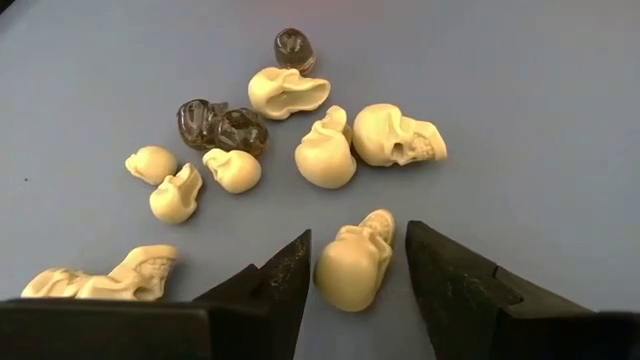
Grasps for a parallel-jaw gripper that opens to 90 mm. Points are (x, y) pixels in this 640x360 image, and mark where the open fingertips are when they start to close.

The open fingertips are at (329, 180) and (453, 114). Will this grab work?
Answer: No

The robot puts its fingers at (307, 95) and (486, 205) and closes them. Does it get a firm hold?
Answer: No

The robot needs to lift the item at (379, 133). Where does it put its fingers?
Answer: [[376, 97], [399, 210]]

